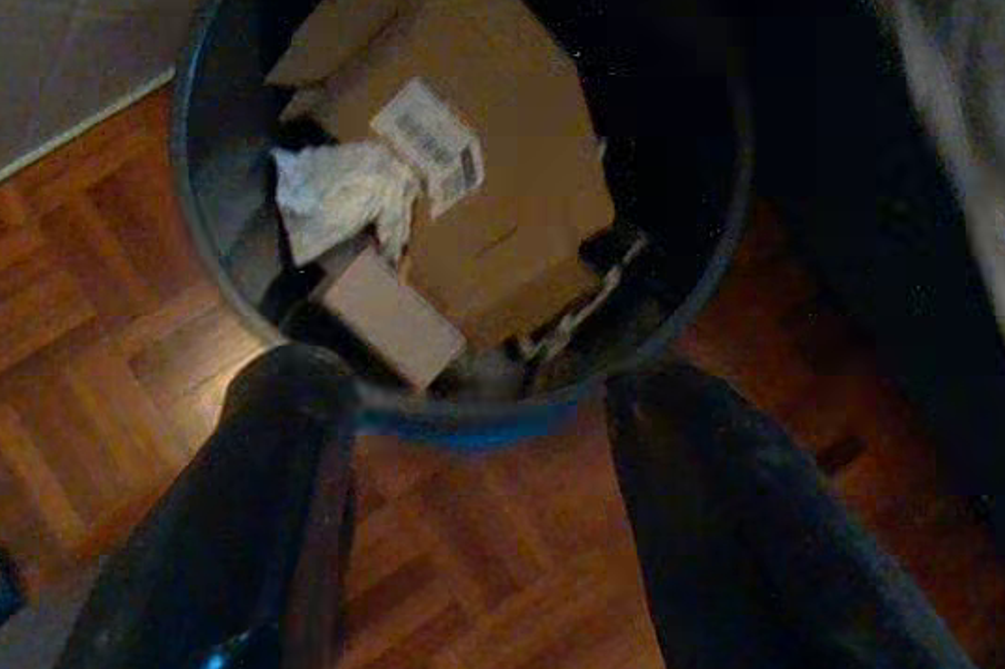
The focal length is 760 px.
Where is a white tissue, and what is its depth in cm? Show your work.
Location: (335, 191)
Opposite edges: (279, 206), (413, 201)
Size in the image = sqrt((413 - 279)^2 + (206 - 201)^2) = 134 px
Actual size ≈ 9.1 cm
Distance from the camera = focal length * actual size / size in the image = 760 * 9.1 / 134 = 51.6 cm
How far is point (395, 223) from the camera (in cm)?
52.2
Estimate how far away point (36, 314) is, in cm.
64.5
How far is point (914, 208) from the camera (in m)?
0.495
